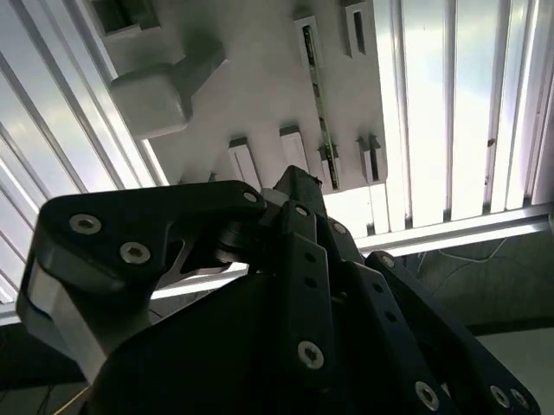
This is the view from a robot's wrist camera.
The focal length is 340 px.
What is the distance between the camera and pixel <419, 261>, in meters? 1.451 meters.
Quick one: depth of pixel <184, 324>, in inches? 2.7 inches.
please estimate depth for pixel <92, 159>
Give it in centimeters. 32.6 centimeters.
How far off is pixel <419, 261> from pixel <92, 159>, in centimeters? 140.2 centimeters.
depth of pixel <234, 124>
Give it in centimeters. 29.8 centimeters.
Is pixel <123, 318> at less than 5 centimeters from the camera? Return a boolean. False
